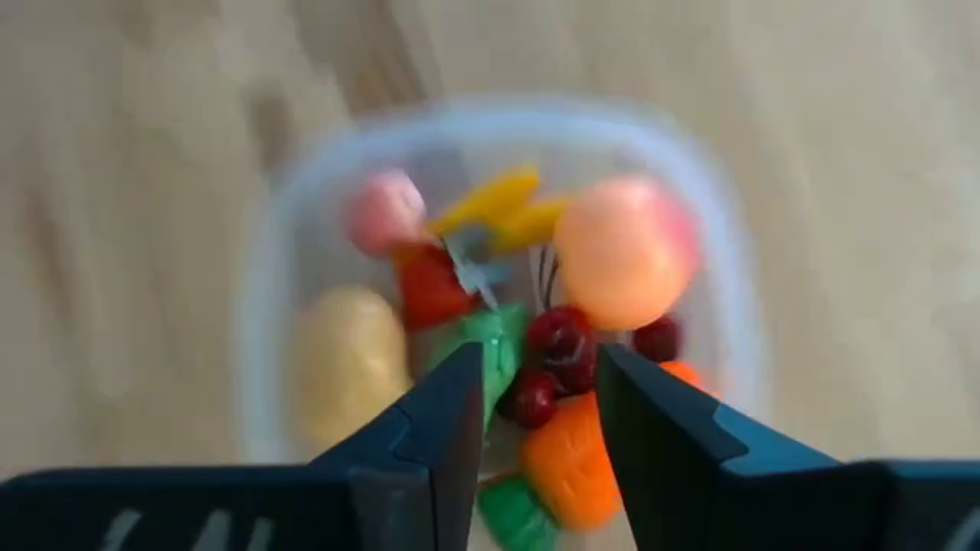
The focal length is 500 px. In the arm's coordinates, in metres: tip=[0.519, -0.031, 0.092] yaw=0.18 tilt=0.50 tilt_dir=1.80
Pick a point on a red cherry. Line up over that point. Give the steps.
Red cherry: at (525, 406)
Where the gripper would land: (528, 356)
Offset right in the picture ≈ -0.001 m
Offset up in the picture ≈ -0.017 m
Picture right, in the arm's axes = (cos(yaw), sin(yaw)) = (cos(0.18), sin(0.18)) = (0.984, 0.179)
Picture up, in the arm's axes = (-sin(yaw), cos(yaw)) = (-0.179, 0.984)
Move = offset right × picture right + offset up × picture up = -0.001 × (0.984, 0.179) + (-0.017) × (-0.179, 0.984) = (0.002, -0.017) m
New position = tip + move = (0.519, -0.031) + (0.002, -0.017) = (0.521, -0.048) m
Distance to move = √(0.002² + (-0.017)²) = 0.017 m
Lined up to begin with (within 0.02 m)? 0.017 < 0.02, so yes
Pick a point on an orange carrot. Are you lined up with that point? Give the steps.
Orange carrot: at (567, 466)
Where the gripper would land: (528, 356)
Offset right in the picture ≈ 0.012 m
Offset up in the picture ≈ -0.036 m
Picture right, in the arm's axes = (cos(yaw), sin(yaw)) = (cos(0.18), sin(0.18)) = (0.984, 0.179)
Picture up, in the arm's axes = (-sin(yaw), cos(yaw)) = (-0.179, 0.984)
Move = offset right × picture right + offset up × picture up = 0.012 × (0.984, 0.179) + (-0.036) × (-0.179, 0.984) = (0.018, -0.033) m
New position = tip + move = (0.519, -0.031) + (0.018, -0.033) = (0.537, -0.064) m
Distance to move = √(0.018² + (-0.033)²) = 0.038 m
Lined up (within 0.02 m)? 0.038 ≥ 0.02, so no
